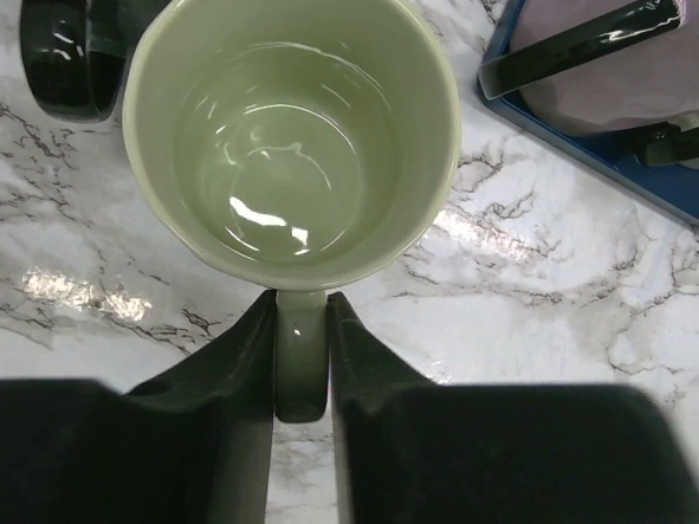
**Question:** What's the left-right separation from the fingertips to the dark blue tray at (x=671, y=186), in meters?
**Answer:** right by 0.203 meters

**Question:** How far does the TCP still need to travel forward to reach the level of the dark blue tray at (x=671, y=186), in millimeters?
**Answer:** 111 millimeters

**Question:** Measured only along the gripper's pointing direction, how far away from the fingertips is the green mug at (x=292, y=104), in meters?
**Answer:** 0.058 meters

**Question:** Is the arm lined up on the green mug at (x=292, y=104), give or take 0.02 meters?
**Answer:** no

